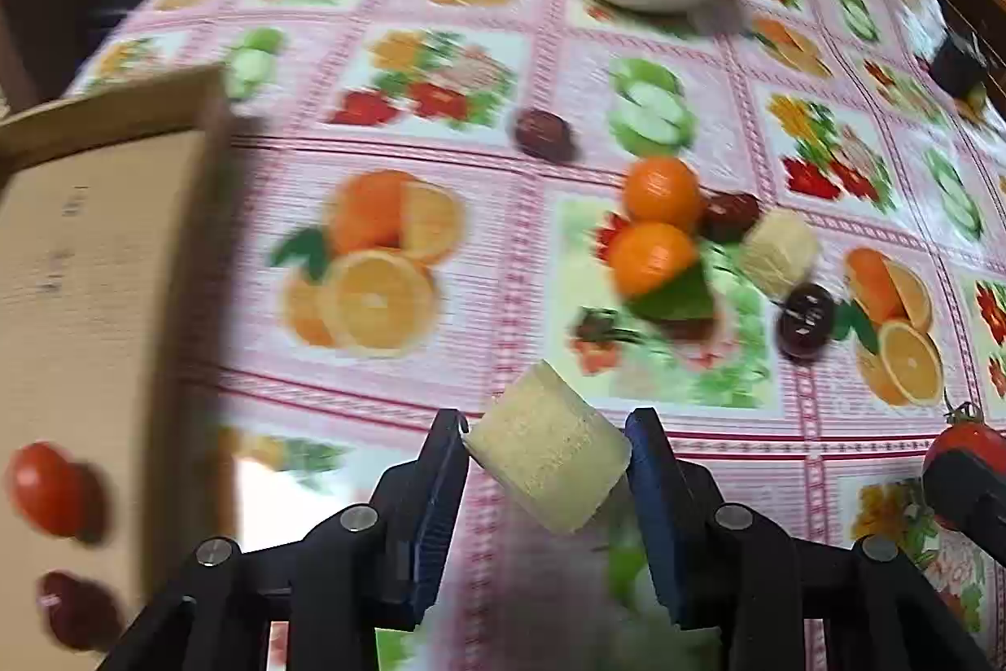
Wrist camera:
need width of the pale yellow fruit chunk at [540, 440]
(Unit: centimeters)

3.3 centimeters.

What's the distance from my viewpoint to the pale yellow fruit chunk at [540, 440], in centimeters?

10.6 centimeters.

